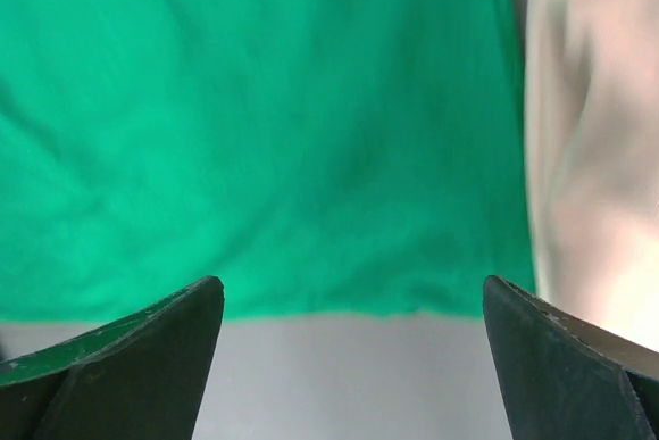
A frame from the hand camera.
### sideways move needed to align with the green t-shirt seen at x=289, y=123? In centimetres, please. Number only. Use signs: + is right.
-2.6

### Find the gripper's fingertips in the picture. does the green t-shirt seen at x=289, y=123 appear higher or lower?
higher

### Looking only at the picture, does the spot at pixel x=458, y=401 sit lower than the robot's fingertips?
yes

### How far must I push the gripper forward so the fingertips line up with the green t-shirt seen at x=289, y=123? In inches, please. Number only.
2.7

